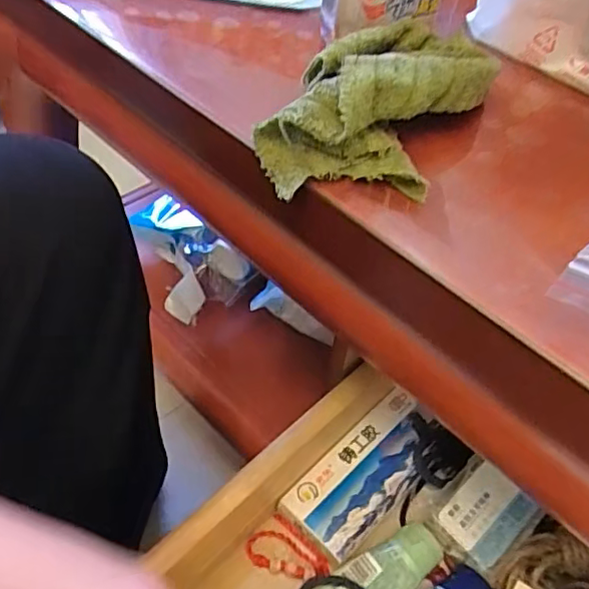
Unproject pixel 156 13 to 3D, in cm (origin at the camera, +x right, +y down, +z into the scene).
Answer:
(-9.3, -19.0, 39.9)

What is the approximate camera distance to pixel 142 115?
1.319 feet

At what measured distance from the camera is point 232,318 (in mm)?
648

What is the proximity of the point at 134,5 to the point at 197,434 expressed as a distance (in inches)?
19.45

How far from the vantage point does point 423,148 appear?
1.084 feet

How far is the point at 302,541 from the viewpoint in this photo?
1.442ft

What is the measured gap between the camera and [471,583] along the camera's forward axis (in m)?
0.407

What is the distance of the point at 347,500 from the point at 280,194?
9.96 inches

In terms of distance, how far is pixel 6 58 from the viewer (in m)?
0.530

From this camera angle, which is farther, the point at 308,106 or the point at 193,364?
the point at 193,364

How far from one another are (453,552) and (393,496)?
5.9 cm

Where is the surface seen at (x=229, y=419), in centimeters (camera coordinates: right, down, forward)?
(-6.8, 13.0, 61.7)

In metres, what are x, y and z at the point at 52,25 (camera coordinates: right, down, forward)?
(-0.172, -0.192, 0.420)

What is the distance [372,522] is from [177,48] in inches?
13.93

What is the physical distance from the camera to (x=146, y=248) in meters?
0.676

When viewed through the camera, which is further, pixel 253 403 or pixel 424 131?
pixel 253 403

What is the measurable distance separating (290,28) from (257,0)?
4.5 cm

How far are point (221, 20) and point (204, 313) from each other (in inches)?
12.79

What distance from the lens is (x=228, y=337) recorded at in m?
0.648

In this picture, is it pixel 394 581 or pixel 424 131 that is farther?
pixel 394 581

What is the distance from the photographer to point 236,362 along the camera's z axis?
640 mm

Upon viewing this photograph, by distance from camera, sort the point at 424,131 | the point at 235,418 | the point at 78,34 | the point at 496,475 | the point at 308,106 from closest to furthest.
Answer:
the point at 308,106, the point at 424,131, the point at 78,34, the point at 496,475, the point at 235,418

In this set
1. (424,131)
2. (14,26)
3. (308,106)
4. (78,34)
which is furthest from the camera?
(14,26)
